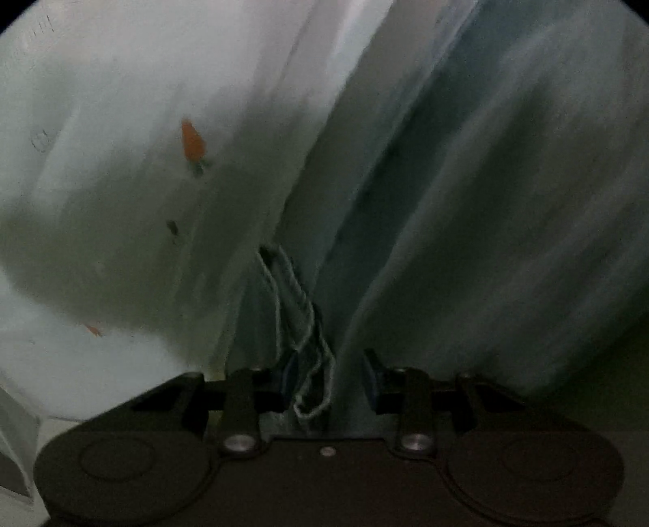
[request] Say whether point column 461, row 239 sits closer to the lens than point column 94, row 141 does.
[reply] Yes
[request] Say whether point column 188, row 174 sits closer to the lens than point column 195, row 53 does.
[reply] No
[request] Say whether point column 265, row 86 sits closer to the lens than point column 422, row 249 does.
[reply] No
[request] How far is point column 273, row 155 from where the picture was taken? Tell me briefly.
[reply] In this image, the depth of point column 273, row 155 is roughly 385 mm.
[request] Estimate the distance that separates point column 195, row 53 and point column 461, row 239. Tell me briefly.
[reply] The 3D distance between point column 195, row 53 and point column 461, row 239 comes to 349 mm.
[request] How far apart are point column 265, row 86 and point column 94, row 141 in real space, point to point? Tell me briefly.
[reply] The distance separating point column 265, row 86 and point column 94, row 141 is roughly 255 mm.
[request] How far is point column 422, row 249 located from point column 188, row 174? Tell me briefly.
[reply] The distance separating point column 422, row 249 and point column 188, row 174 is roughly 341 mm.
